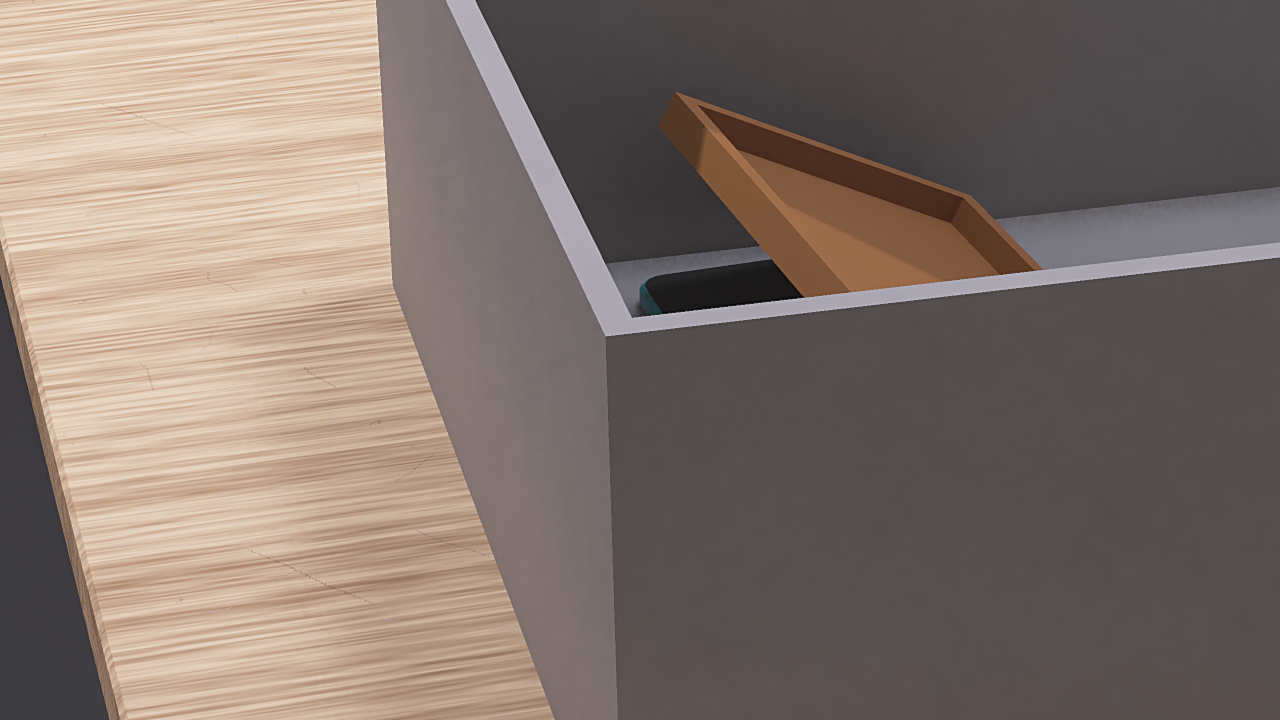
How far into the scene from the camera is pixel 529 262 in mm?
1077

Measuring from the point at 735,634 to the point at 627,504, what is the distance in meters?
0.051

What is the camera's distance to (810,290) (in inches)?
48.30

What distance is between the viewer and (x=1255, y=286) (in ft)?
3.294

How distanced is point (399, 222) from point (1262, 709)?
0.413 m

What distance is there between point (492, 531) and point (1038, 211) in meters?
0.308

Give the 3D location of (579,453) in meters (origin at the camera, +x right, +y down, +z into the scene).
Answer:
(-0.016, 0.025, 1.031)

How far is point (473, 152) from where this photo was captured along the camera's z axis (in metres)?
1.159

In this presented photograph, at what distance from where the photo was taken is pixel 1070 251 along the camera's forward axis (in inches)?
55.17

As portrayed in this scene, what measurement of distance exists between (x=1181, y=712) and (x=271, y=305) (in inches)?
17.48

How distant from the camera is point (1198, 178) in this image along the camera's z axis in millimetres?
1438

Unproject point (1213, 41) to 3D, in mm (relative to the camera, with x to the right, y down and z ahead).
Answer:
(208, -116, 1415)

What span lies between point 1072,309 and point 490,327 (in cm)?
23.1

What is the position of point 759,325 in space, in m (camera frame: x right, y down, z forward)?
(0.030, -0.009, 0.978)

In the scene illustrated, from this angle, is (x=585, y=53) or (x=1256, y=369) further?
(x=585, y=53)

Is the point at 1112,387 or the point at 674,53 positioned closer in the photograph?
the point at 1112,387

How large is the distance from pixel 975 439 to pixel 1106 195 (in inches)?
17.43

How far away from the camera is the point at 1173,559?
1036mm

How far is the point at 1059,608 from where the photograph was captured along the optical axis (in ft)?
3.394

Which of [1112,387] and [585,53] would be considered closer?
[1112,387]

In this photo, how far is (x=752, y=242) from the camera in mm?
1411
